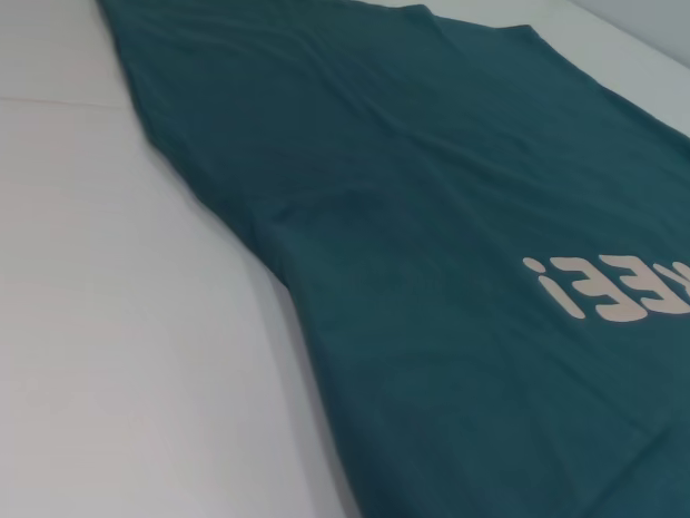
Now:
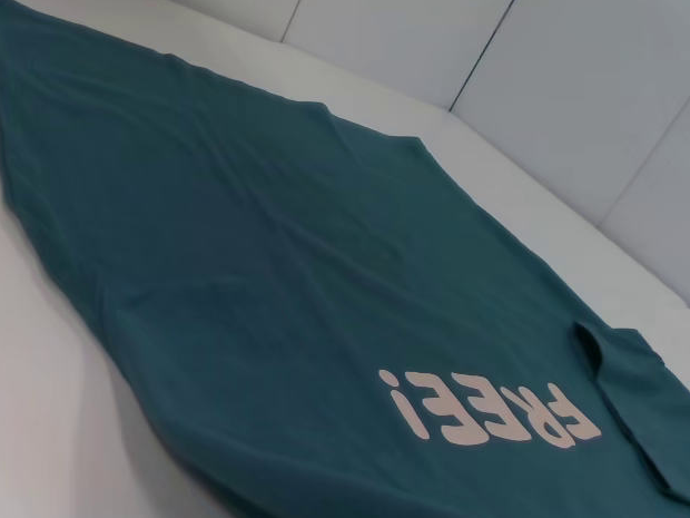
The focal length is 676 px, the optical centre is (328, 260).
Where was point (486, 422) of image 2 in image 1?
[643, 299]
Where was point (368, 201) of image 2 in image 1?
[485, 96]
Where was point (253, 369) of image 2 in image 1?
[399, 267]
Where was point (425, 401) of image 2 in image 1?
[575, 284]
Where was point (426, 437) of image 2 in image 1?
[582, 317]
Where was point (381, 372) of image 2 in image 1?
[525, 260]
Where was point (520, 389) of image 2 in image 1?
[674, 264]
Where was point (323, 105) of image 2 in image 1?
[423, 6]
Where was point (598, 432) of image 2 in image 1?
out of view
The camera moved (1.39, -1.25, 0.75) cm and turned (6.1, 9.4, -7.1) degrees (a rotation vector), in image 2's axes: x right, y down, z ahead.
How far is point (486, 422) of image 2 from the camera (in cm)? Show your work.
Match in image 1: (643, 299)
Lens distortion: small
Without the rotation = (643, 299) rotated by (-6.1, -9.4, 7.1) degrees = (509, 398)
Shift in y = 398 - 422 = -24 px
Pixels from centre = 398 - 260 = 138 px
Depth = (focal length * move down - pixels from centre * move ahead) / shift = (676 * (-1.25) - 138 * 0.75) / (-24) = (-845 - 103.5) / (-24) = -948.5 / (-24) = 39.5 cm
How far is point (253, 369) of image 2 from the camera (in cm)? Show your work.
Match in image 1: (399, 267)
Lens distortion: small
Without the rotation = (399, 267) rotated by (-6.1, -9.4, 7.1) degrees = (282, 341)
Shift in x = 282 - 253 = 29 px
Pixels from centre = 282 - 328 = -46 px
Depth = (focal length * move right - pixels from centre * move ahead) / shift = (676 * 1.39 - (-46) * 0.75) / 29 = (939.64 - (-34.5)) / 29 = 974.14 / 29 = 33.6 cm
